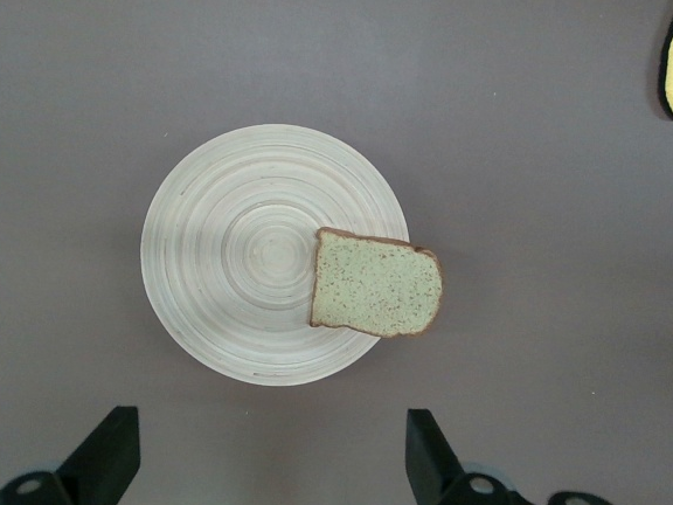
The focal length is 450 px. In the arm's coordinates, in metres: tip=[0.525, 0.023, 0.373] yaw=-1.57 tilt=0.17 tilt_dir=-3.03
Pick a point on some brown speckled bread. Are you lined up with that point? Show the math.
Brown speckled bread: at (376, 285)
Where the gripper would land: (288, 219)
Error right in the image ≈ 0.095 m
Error up in the image ≈ -0.067 m
Image right, in the arm's axes = (cos(yaw), sin(yaw)) = (cos(-1.57), sin(-1.57)) = (0.001, -1.000)
Image up, in the arm's axes = (-sin(yaw), cos(yaw)) = (1.000, 0.001)
Move = error right × image right + error up × image up = 0.095 × (0.001, -1.000) + (-0.067) × (1.000, 0.001) = (-0.067, -0.095) m
New position = tip + move = (0.525, 0.023) + (-0.067, -0.095) = (0.458, -0.072) m
Length of the move = √((-0.067)² + (-0.095)²) = 0.116 m
Lined up (within 0.02 m)? 0.116 ≥ 0.02, so no
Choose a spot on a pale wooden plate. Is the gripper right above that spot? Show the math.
Pale wooden plate: at (224, 264)
Where the gripper would land: (288, 219)
Error right in the image ≈ -0.076 m
Error up in the image ≈ -0.051 m
Image right, in the arm's axes = (cos(yaw), sin(yaw)) = (cos(-1.57), sin(-1.57)) = (0.001, -1.000)
Image up, in the arm's axes = (-sin(yaw), cos(yaw)) = (1.000, 0.001)
Move = error right × image right + error up × image up = -0.076 × (0.001, -1.000) + (-0.051) × (1.000, 0.001) = (-0.051, 0.076) m
New position = tip + move = (0.525, 0.023) + (-0.051, 0.076) = (0.474, 0.099) m
Length of the move = √((-0.051)² + 0.076²) = 0.092 m
Lined up (within 0.02 m)? 0.092 ≥ 0.02, so no
